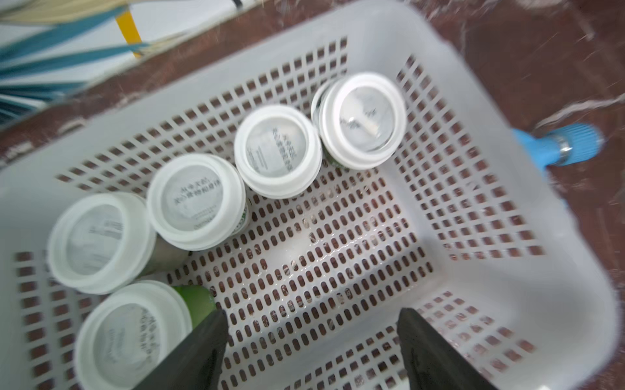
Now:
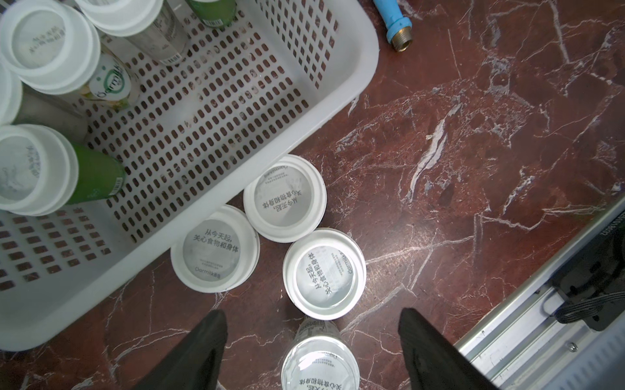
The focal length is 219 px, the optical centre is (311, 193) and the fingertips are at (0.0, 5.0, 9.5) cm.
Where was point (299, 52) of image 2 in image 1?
[436, 213]
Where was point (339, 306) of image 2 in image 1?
out of view
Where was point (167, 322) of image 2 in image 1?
out of view
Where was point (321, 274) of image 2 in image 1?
out of view
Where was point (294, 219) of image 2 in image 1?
out of view
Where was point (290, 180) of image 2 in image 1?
out of view
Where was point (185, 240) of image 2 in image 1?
out of view
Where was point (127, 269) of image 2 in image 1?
out of view
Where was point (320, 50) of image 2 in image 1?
[474, 228]
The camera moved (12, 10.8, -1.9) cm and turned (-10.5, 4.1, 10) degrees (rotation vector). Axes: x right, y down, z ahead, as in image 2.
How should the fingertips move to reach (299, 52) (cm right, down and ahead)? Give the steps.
Match in image 1: (436, 213)
Lens distortion: small
With the camera's turn undone = (436, 213) rotated by (10.5, -4.1, -10) degrees = (415, 153)
Shift in x = 415 − 299 = 116 px
Pixels from centre = 415 − 311 = 104 px
Depth = (focal length × move right − pixels from centre × move ahead) / shift = (219 × 12 − 104 × (-1.9)) / 116 = (2628 − (-197.6)) / 116 = 2825.6 / 116 = 24.4 cm
Right of the camera ≈ -1.3 cm
Down from the camera ≈ -14.8 cm
Offset = (right, down, depth) − fingertips = (-1.3, -14.8, 24.4) − (0.0, 5.0, 9.5) = (-1.3, -19.8, 14.9) cm
Is that point where the fingertips would close? no
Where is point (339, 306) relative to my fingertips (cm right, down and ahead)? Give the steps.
Match in image 1: out of view, so can't triangulate
Depth ≈ 18.3 cm
Right of the camera ≈ 2.3 cm
Down from the camera ≈ 8.8 cm
Offset = (right, down, depth) − fingertips = (2.3, 8.8, 18.3) − (0.0, 5.0, 9.5) = (2.3, 3.8, 8.8) cm
Is that point where the fingertips would close? no
